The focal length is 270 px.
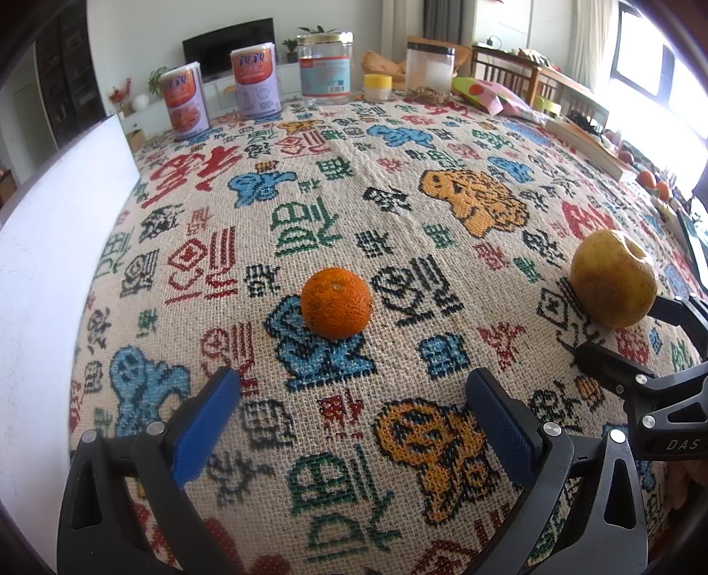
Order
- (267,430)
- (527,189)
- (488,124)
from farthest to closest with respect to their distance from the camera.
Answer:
(488,124) > (527,189) > (267,430)

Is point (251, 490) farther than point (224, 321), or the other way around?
point (224, 321)

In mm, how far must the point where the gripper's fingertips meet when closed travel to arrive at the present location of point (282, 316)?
40

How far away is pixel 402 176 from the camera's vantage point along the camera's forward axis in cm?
21.1

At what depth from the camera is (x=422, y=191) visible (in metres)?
0.197

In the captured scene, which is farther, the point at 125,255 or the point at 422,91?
the point at 422,91

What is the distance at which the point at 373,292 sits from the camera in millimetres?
141

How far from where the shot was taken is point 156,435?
5.7 cm

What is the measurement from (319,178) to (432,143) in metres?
0.145

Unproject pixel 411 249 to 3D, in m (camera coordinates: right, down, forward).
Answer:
(0.036, -0.026, 0.157)

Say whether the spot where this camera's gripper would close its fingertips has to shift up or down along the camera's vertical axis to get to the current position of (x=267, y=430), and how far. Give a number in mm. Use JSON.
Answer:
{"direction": "down", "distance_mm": 22}

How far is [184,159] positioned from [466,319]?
0.345 metres

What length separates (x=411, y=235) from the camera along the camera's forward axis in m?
0.164

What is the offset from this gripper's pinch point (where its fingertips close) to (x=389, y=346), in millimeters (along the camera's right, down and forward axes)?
(18, -10, -8)

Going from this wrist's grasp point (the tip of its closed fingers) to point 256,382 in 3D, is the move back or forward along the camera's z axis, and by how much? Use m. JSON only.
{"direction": "back", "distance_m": 0.019}

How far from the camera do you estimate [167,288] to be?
0.470 ft

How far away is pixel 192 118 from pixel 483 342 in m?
0.445

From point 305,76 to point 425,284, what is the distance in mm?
390

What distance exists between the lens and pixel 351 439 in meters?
0.097

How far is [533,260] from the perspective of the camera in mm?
155

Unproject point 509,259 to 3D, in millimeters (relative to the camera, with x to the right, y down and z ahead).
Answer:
(103, -22, 154)

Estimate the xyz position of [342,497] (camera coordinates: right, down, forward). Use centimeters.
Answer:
(-0.3, 7.8, 8.3)

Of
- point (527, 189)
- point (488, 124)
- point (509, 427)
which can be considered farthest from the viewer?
point (488, 124)

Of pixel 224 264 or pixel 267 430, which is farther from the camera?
pixel 224 264

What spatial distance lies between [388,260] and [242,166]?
0.602 feet

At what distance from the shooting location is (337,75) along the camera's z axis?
1.033 feet

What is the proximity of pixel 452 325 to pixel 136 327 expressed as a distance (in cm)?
17.9
